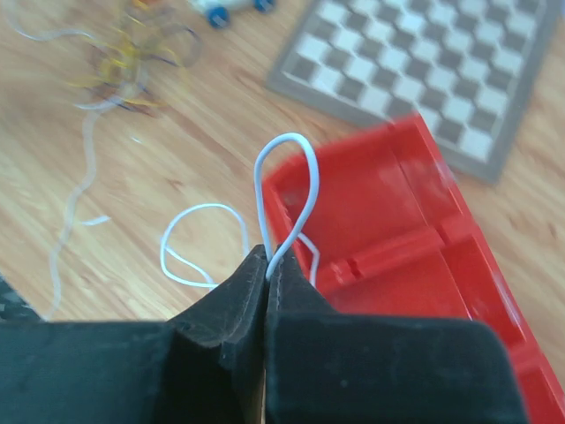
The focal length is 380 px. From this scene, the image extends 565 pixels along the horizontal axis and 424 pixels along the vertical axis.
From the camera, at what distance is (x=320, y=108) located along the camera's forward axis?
1.471 ft

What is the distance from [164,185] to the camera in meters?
0.45

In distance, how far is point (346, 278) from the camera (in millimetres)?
340

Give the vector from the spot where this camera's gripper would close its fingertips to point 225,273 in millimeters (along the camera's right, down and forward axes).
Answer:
(-57, 51, 269)

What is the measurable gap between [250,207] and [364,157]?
0.14 meters

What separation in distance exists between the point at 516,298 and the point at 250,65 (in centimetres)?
41.8

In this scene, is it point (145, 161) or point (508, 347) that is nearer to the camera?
point (508, 347)

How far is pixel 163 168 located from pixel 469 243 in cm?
34.1

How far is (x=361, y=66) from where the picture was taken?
1.504 ft

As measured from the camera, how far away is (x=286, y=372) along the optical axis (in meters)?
0.03

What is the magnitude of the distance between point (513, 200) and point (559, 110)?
0.14 m

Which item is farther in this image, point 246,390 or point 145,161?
point 145,161

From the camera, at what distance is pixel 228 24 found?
19.74 inches

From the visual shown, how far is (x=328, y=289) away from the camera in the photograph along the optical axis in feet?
1.14

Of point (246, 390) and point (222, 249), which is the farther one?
point (222, 249)

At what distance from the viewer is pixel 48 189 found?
44.3cm

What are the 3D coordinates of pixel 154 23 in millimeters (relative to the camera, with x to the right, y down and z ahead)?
(-171, -253, 503)

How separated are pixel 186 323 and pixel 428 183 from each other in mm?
364

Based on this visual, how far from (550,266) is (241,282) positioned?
0.45m

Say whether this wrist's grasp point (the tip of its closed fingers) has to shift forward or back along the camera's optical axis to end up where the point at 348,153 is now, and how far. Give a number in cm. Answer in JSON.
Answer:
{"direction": "forward", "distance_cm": 22.6}

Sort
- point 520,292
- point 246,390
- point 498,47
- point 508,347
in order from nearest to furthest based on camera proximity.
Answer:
point 246,390 < point 508,347 < point 520,292 < point 498,47

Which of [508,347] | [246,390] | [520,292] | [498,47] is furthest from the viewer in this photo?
[498,47]

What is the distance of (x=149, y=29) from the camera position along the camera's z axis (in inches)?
19.74

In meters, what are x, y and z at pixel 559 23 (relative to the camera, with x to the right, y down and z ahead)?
(0.354, -0.241, 0.478)

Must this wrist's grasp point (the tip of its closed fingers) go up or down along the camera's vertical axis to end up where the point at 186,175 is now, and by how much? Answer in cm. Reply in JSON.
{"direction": "up", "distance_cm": 6.0}

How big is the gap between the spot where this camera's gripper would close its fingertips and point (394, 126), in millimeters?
264

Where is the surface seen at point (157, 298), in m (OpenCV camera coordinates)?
(-0.136, 0.094, 0.412)
